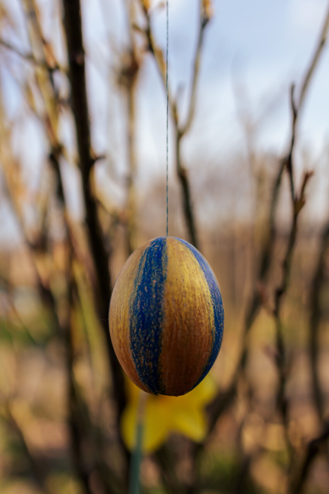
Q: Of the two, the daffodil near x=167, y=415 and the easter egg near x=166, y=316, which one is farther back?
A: the daffodil
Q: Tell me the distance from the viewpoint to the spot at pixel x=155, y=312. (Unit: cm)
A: 17.6 cm
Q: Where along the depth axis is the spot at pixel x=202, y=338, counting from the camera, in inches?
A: 7.1 in
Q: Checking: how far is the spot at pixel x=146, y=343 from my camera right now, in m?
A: 0.176 m
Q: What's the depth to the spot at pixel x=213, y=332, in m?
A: 0.184 m
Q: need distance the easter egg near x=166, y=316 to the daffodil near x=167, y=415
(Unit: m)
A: 0.169 m
